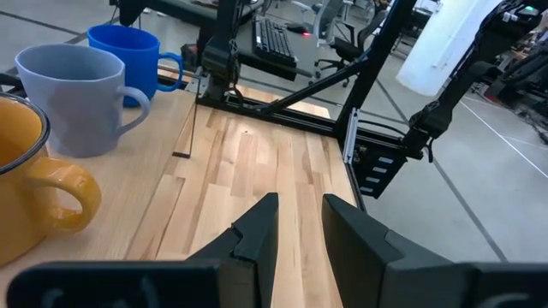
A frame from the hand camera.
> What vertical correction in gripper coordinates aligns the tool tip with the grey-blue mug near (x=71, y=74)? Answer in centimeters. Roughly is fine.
up by 4 centimeters
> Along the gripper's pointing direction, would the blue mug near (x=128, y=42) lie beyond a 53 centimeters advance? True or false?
false
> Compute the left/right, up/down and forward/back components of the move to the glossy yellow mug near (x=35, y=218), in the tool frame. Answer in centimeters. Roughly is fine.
left by 19 centimeters, down by 6 centimeters, forward by 8 centimeters
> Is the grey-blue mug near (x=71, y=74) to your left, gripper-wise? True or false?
true
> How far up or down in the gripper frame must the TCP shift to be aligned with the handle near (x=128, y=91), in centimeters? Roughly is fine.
up by 2 centimeters
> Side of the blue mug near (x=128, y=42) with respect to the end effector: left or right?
left
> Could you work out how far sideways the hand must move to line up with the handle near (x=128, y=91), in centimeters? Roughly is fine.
left by 17 centimeters
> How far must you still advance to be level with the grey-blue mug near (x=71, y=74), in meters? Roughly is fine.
0.22 meters
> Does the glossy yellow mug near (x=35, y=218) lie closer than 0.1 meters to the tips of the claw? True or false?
false
